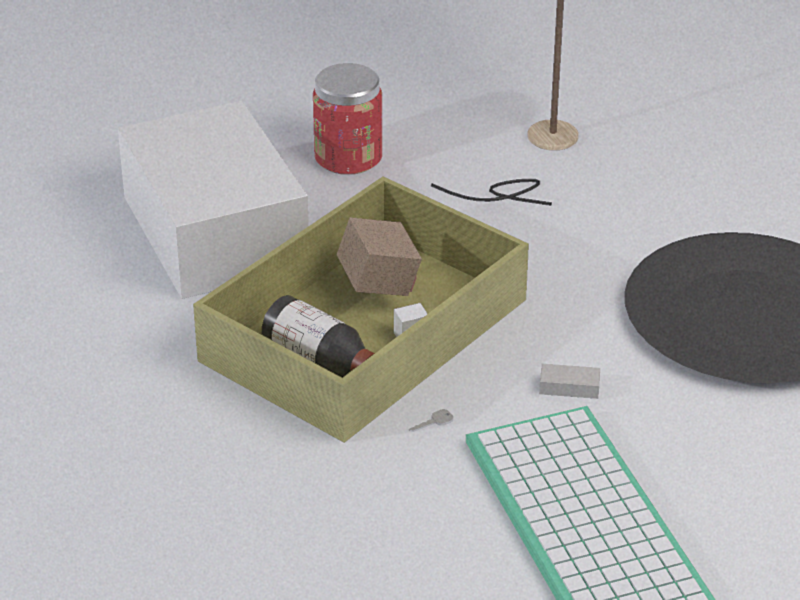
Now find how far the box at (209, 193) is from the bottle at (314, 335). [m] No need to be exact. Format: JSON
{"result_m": 0.2}
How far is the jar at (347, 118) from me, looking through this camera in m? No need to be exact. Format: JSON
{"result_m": 2.3}
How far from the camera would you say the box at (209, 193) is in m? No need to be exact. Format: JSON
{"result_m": 2.2}
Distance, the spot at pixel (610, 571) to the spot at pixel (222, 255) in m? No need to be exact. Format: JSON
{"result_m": 0.6}
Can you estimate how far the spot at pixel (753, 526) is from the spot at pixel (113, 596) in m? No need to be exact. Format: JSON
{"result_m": 0.6}
